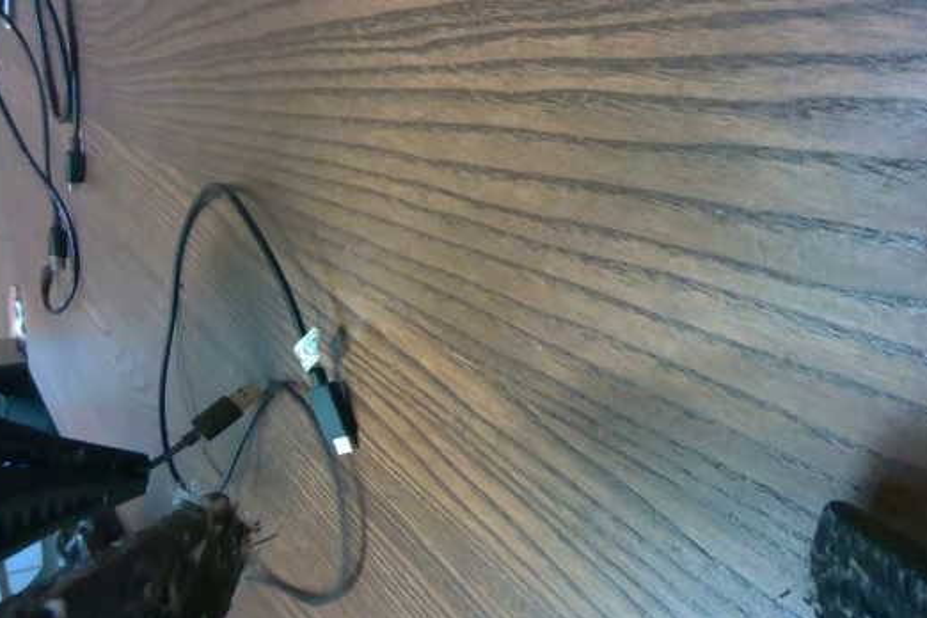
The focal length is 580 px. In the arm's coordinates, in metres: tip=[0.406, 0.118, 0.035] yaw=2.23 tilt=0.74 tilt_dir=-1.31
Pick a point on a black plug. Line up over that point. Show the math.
Black plug: at (331, 398)
Going straight down, the gripper lands at: (664, 448)
Error right in the image ~ -0.133 m
Error up in the image ~ -0.016 m (as if seen from straight overhead; perspective puts the point's pixel above the landing spot)
Image right, in the arm's axes = (cos(yaw), sin(yaw)) = (cos(2.23), sin(2.23)) = (-0.612, 0.790)
Image up, in the arm's axes = (-sin(yaw), cos(yaw)) = (-0.790, -0.612)
Move = error right * image right + error up * image up = -0.133 * (-0.612, 0.790) + (-0.016) * (-0.790, -0.612) = (0.094, -0.095) m
Goal = tip + move = (0.406, 0.118) + (0.094, -0.095) = (0.500, 0.023) m
Distance to move = sqrt(0.094**2 + (-0.095)**2) = 0.134 m
Lined up already (within 0.02 m)? 0.134 >= 0.02, so no
